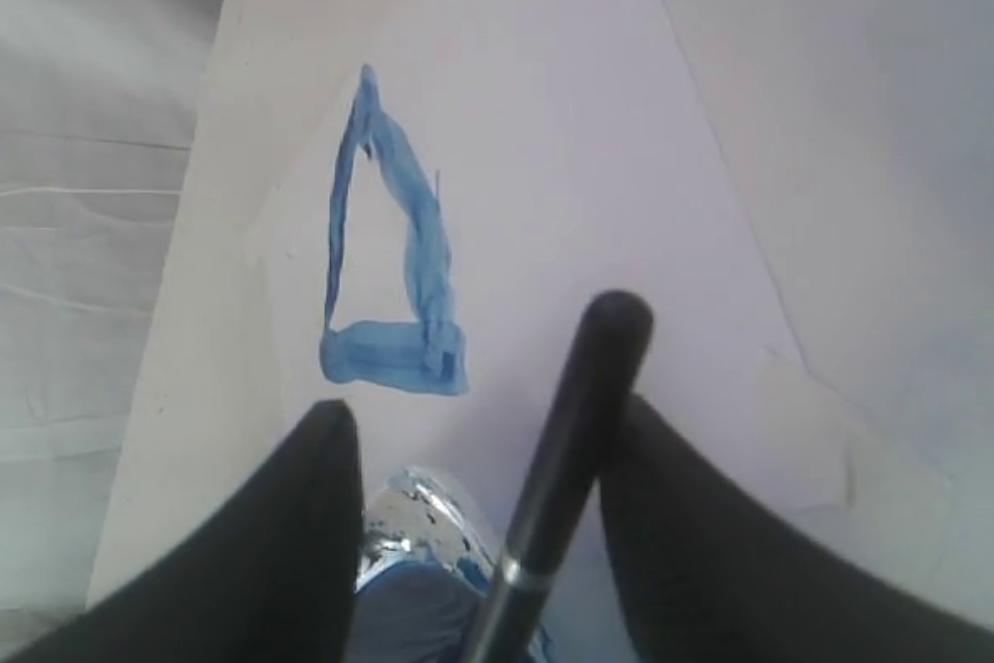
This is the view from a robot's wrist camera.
The blue triangle near <382, 268> lies to the gripper's left.
To face the white paper near <596, 126> head-on, the hand should translate 0.04 meters to the right and 0.02 meters up.
The white paper near <596, 126> lies ahead of the gripper tips, along the gripper axis, by 0.12 meters.
In the pointing direction, the distance still to close between the jaws and the blue triangle near <382, 268> is 0.21 meters.
